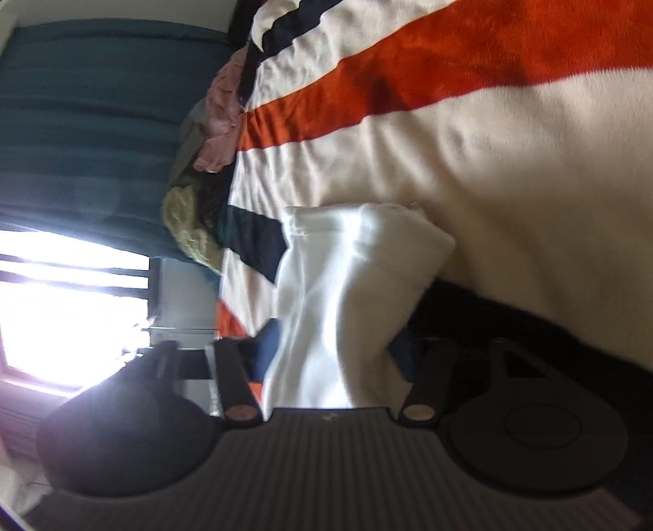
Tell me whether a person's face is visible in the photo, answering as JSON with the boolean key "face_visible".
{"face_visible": false}
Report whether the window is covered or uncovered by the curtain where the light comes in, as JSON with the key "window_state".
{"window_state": "uncovered"}
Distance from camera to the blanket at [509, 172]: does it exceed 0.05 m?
yes
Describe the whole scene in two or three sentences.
The view is tilted sideways in a room, with a soft blanket striped in cream, orange-red and dark colours filling much of the right side. A white piece of fabric lies on it, just in front of a dark gripper at the bottom of the view. On the left are a bright window and a blue curtain, with some crumpled fabrics piled near the blanket's edge.
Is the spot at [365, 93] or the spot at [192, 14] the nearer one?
the spot at [365, 93]
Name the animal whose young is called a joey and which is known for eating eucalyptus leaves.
The koala
